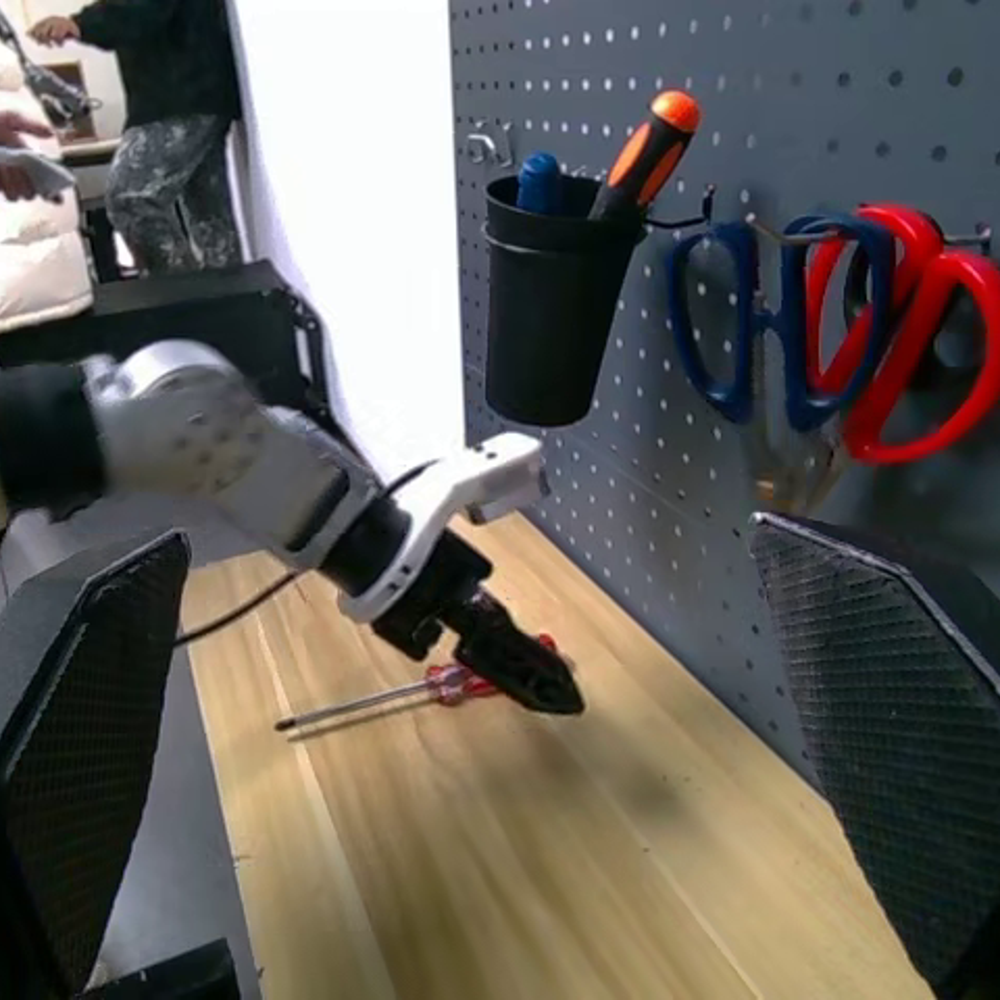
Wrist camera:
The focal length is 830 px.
Vertically in the frame, which direction is the scissors from the handle: down or up? Down.
Does the handle come in wider than 4 cm? Yes or no? No.
